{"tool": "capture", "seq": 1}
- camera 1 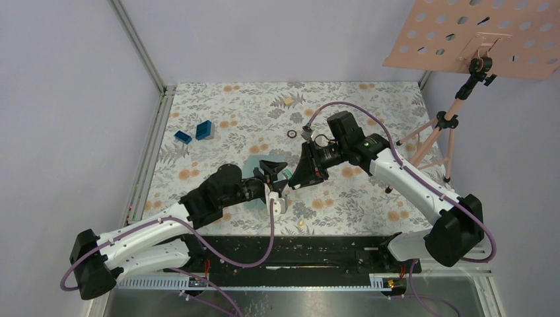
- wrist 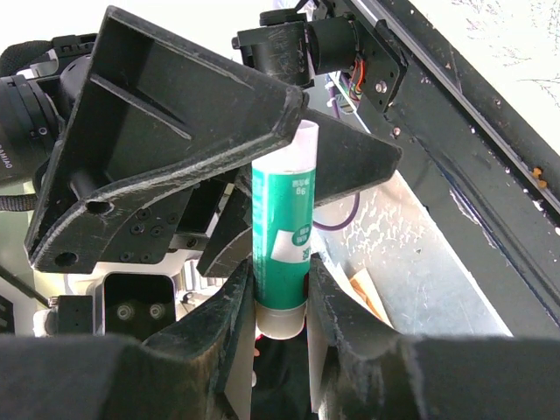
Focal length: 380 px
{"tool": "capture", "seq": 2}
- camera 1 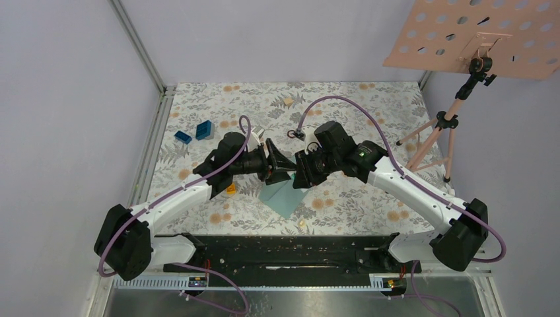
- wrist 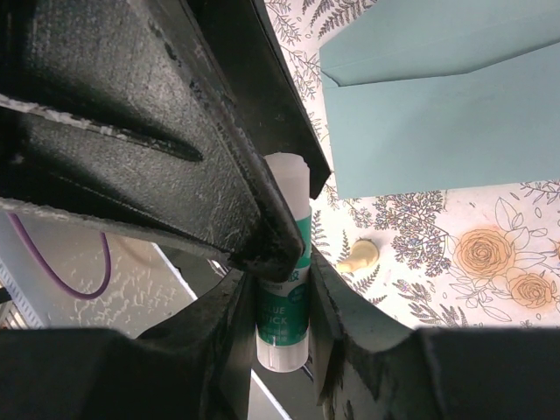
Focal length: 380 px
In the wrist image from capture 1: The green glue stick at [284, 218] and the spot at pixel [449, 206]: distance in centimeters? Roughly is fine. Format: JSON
{"value_cm": 34}
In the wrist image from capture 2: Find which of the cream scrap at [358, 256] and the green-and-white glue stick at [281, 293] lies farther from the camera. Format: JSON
{"value": "cream scrap"}
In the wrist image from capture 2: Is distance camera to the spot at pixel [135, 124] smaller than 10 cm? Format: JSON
{"value": true}
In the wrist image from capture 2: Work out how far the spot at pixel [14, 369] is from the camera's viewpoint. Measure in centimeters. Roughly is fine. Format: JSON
{"value_cm": 3}
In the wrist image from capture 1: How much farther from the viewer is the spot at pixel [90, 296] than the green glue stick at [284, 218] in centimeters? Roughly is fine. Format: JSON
{"value_cm": 8}
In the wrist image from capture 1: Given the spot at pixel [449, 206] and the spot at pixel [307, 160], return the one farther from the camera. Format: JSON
{"value": "spot at pixel [449, 206]"}
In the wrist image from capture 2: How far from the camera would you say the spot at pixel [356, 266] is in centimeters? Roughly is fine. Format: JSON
{"value_cm": 34}
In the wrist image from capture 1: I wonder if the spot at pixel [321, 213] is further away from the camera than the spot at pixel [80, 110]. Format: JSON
{"value": true}
